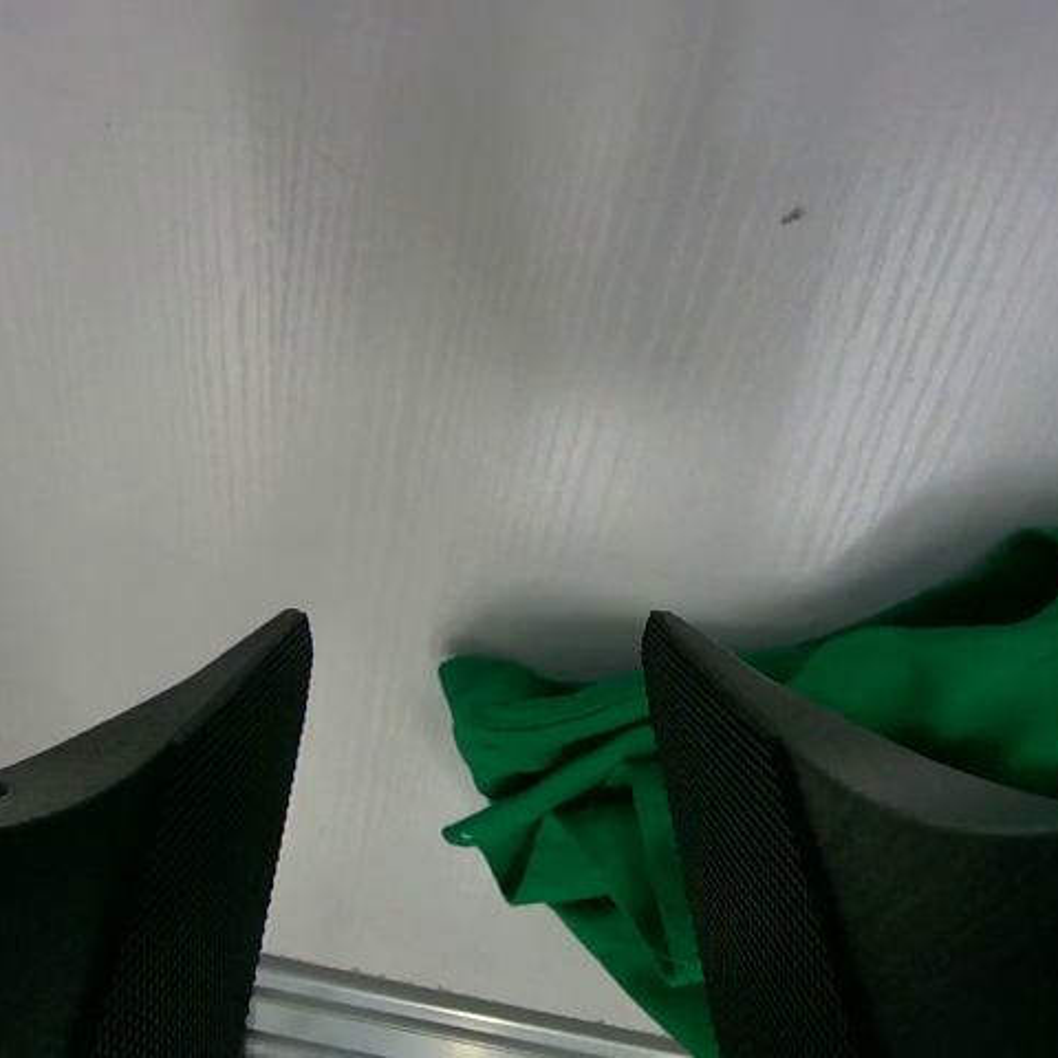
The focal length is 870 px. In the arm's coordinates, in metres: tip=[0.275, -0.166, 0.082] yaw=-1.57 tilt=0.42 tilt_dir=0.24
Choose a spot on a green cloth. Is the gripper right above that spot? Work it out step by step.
Green cloth: pixel (1037, 673)
Where the gripper would land: (507, 478)
Offset right in the picture ≈ 0.121 m
Offset up in the picture ≈ -0.029 m
Picture right, in the arm's axes = (cos(yaw), sin(yaw)) = (cos(-1.57), sin(-1.57)) = (0.001, -1.000)
Picture up, in the arm's axes = (-sin(yaw), cos(yaw)) = (1.000, 0.001)
Move = offset right * picture right + offset up * picture up = 0.121 * (0.001, -1.000) + (-0.029) * (1.000, 0.001) = (-0.029, -0.121) m
Goal = tip + move = (0.275, -0.166) + (-0.029, -0.121) = (0.246, -0.287) m
Length of the move = sqrt((-0.029)^2 + (-0.121)^2) = 0.124 m
Lined up (within 0.02 m)? 0.124 >= 0.02, so no
